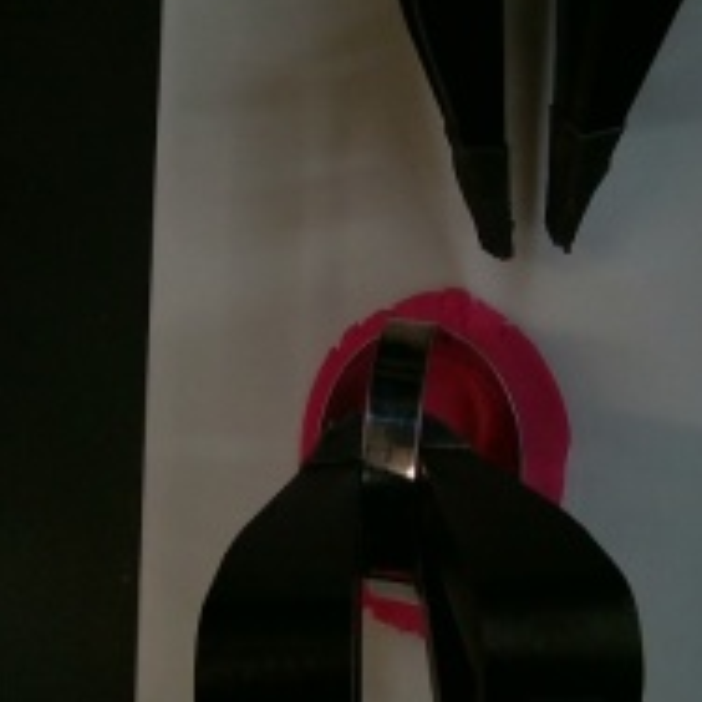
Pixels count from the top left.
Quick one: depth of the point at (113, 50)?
In camera coordinates, the point at (113, 50) has a depth of 25.1cm.
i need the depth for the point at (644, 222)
In camera coordinates, the point at (644, 222) has a depth of 20.1cm.
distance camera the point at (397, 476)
The point at (397, 476) appears at a camera distance of 10.7cm.
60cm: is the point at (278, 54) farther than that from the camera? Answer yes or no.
no
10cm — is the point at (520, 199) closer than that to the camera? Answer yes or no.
no
